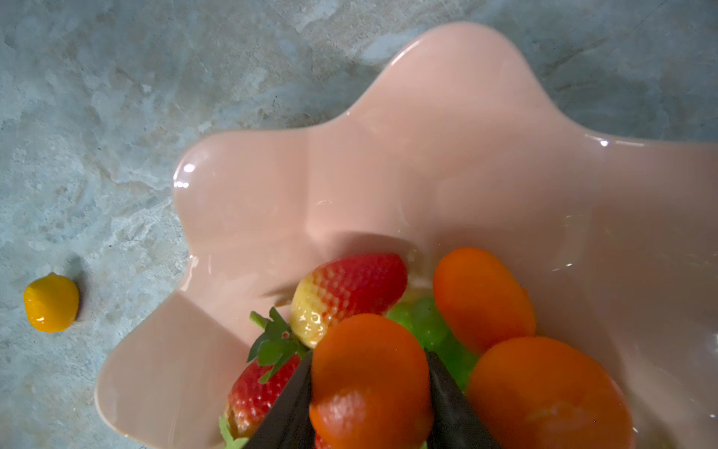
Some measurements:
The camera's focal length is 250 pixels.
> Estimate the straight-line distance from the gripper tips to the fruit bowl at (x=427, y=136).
Looks like 8.6 cm.
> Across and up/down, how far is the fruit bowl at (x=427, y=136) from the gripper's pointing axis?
The gripper should go 2.4 cm to the right and 7.1 cm up.
